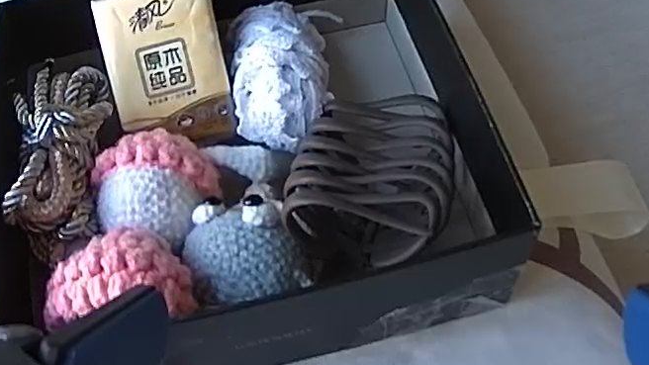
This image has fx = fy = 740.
The pale blue crocheted ball measures 4 centimeters across.
The Euclidean distance from the black rectangular cardboard box at (279, 329) to the pale blue crocheted ball at (279, 72) measures 11 centimeters.
Of the pair the yellow tissue packet and the black rectangular cardboard box, the one farther out is the yellow tissue packet.
